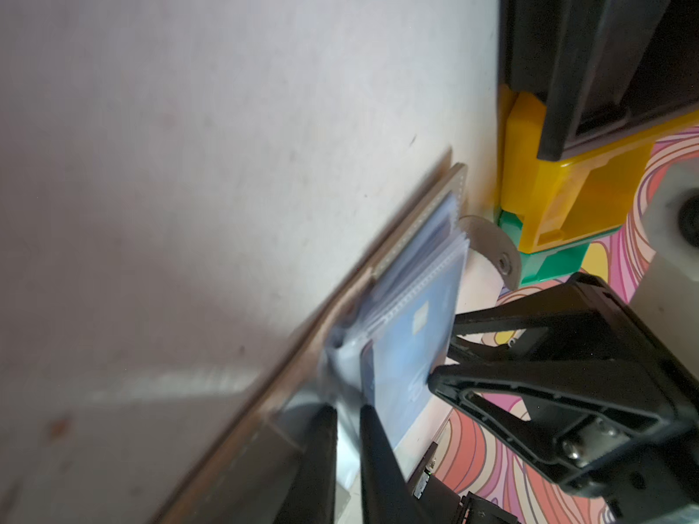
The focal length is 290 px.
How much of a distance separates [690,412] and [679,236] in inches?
2.57

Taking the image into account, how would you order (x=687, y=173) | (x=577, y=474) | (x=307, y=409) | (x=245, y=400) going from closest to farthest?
(x=245, y=400), (x=307, y=409), (x=687, y=173), (x=577, y=474)

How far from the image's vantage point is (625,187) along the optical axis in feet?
0.702

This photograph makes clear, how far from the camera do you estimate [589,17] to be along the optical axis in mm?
76

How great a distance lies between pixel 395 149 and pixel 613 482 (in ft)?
0.586

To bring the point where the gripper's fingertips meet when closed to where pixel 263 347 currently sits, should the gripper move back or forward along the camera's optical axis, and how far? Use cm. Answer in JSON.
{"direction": "back", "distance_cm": 3.5}

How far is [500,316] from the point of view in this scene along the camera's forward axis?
0.157 meters

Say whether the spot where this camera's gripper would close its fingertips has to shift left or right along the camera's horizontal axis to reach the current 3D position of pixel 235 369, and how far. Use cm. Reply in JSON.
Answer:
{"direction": "left", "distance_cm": 2.0}

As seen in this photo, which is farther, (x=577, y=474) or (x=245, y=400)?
(x=577, y=474)

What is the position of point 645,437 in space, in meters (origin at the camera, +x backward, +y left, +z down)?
(-0.124, -0.123, 0.068)

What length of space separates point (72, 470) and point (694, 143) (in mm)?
935

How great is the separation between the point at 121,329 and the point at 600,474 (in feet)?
0.663

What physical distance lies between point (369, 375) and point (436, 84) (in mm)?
85

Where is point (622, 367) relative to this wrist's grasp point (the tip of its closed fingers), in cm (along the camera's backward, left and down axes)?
(-3.0, -11.6, -0.8)

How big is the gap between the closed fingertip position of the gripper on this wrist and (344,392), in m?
0.010

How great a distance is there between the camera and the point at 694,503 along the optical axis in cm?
11.1

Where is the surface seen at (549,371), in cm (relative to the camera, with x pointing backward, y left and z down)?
(-13.1, -8.8, 4.5)

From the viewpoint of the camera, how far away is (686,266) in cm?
11.8

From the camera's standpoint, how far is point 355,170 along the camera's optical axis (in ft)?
0.199

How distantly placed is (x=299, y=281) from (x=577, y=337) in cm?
16.7

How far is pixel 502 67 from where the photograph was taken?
0.399 feet

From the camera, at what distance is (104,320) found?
3.4cm

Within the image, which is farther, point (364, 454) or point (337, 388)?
point (337, 388)

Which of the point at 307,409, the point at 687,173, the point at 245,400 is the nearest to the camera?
the point at 245,400

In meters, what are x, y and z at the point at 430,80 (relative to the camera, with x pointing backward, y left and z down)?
(-0.073, -0.020, -0.043)

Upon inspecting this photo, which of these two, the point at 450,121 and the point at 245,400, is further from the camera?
the point at 450,121

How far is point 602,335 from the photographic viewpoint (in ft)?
0.477
